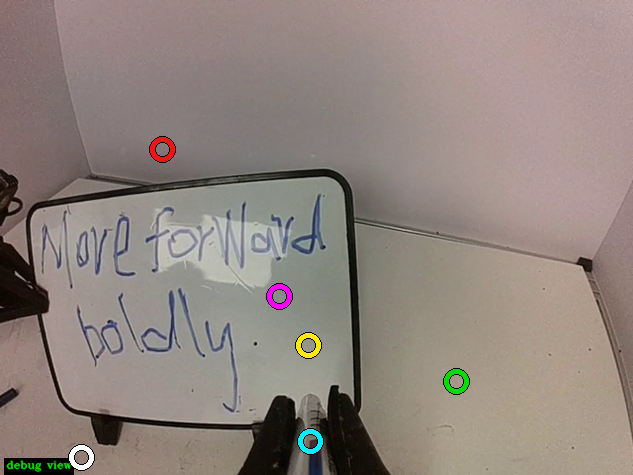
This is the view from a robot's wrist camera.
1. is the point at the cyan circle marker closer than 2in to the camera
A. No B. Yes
A.
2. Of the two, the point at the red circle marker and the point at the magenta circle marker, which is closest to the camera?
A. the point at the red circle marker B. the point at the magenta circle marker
B.
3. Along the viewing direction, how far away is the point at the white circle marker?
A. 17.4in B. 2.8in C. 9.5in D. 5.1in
C.
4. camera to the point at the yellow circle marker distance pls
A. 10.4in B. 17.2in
A.
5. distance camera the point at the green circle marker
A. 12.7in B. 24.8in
A.
